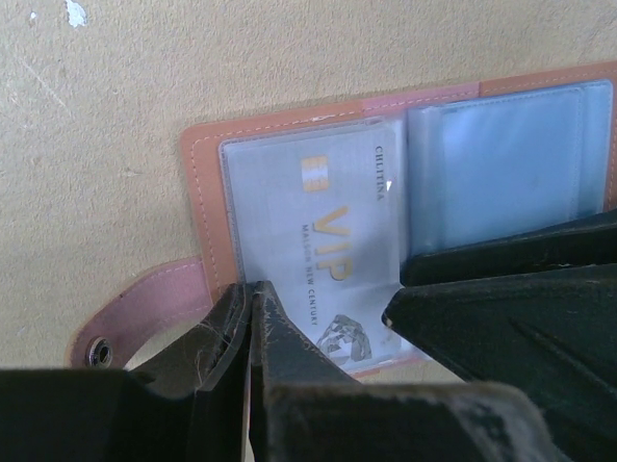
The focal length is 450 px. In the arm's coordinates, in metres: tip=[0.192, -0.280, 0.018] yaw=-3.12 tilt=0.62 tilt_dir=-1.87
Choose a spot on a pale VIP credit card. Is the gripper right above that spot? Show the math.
Pale VIP credit card: at (313, 183)
Where the gripper would land: (248, 282)
Offset right in the image ≈ 0.021 m
Offset up in the image ≈ 0.036 m
Image right, in the arm's axes = (cos(yaw), sin(yaw)) = (cos(-3.12), sin(-3.12)) = (-1.000, -0.022)
Image up, in the arm's axes = (-sin(yaw), cos(yaw)) = (0.022, -1.000)
Move = offset right · image right + offset up · image up = 0.021 · (-1.000, -0.022) + 0.036 · (0.022, -1.000) = (-0.020, -0.036) m
New position = tip + move = (0.192, -0.280) + (-0.020, -0.036) = (0.172, -0.316) m
Length of the move = √((-0.020)² + (-0.036)²) = 0.041 m
Lined up (within 0.02 m)? 0.041 ≥ 0.02, so no
